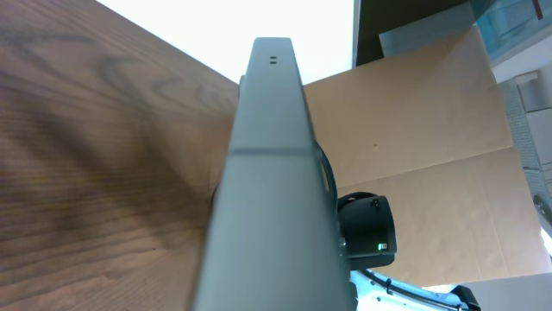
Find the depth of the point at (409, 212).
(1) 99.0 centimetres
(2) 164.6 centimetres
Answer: (1) 99.0 centimetres
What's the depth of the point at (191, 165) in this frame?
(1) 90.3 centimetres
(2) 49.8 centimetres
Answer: (2) 49.8 centimetres
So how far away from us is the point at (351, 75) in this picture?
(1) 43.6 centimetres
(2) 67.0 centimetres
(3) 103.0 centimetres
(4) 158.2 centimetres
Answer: (3) 103.0 centimetres
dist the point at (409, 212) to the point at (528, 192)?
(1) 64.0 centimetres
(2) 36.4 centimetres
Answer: (2) 36.4 centimetres
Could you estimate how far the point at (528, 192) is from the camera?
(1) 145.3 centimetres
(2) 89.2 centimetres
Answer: (2) 89.2 centimetres
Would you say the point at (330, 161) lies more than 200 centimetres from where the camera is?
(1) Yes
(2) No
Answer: (2) No
